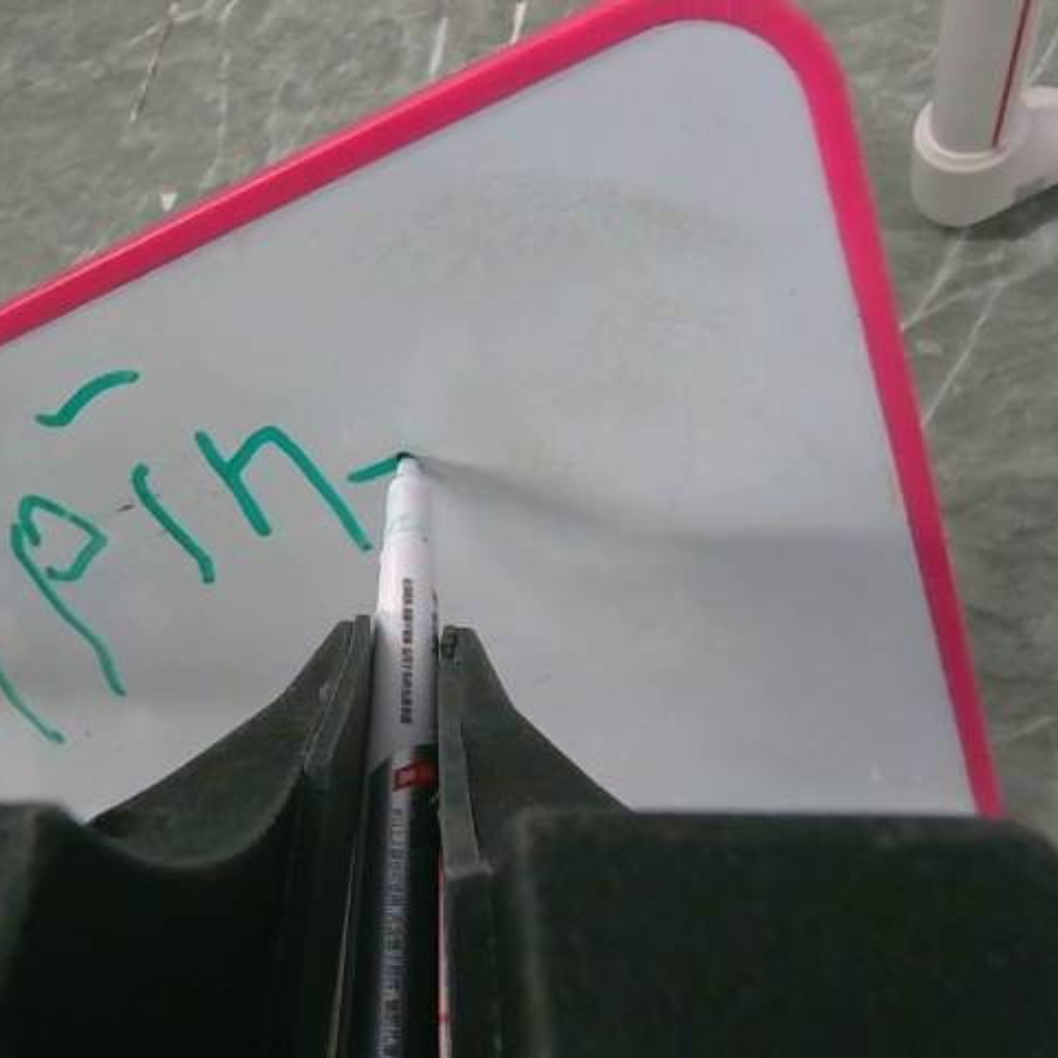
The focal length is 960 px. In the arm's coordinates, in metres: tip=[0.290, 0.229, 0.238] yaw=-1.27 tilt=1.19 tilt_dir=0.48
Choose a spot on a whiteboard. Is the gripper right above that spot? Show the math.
Whiteboard: at (541, 287)
Spot straight below the gripper: (567, 694)
Gap right in the picture ≈ 0.022 m (measured in the arm's xy plane; from this camera angle, the point appears left of the landing spot)
Gap up in the picture ≈ 0.060 m
Picture right, in the arm's axes = (cos(yaw), sin(yaw)) = (cos(-1.27), sin(-1.27)) = (0.296, -0.955)
Picture up, in the arm's axes = (-sin(yaw), cos(yaw)) = (0.955, 0.296)
Move = gap right × picture right + gap up × picture up = 0.022 × (0.296, -0.955) + 0.060 × (0.955, 0.296) = (0.064, -0.003) m
New position = tip + move = (0.290, 0.229) + (0.064, -0.003) = (0.354, 0.226) m
Distance to move = √(0.064² + (-0.003)²) = 0.064 m
Lined up (within 0.02 m)? 0.064 ≥ 0.02, so no
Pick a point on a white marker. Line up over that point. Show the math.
White marker: at (391, 992)
Spot straight below the gripper: (567, 694)
Gap right in the picture ≈ 0.023 m (measured in the arm's xy plane; from this camera angle, the point appears left of the landing spot)
Gap up in the picture ≈ -0.041 m
Picture right, in the arm's axes = (cos(yaw), sin(yaw)) = (cos(-1.27), sin(-1.27)) = (0.296, -0.955)
Picture up, in the arm's axes = (-sin(yaw), cos(yaw)) = (0.955, 0.296)
Move = gap right × picture right + gap up × picture up = 0.023 × (0.296, -0.955) + (-0.041) × (0.955, 0.296) = (-0.032, -0.034) m
New position = tip + move = (0.290, 0.229) + (-0.032, -0.034) = (0.258, 0.195) m
Distance to move = √((-0.032)² + (-0.034)²) = 0.047 m
Lined up to begin with (within 0.02 m)? 0.047 ≥ 0.02, so no
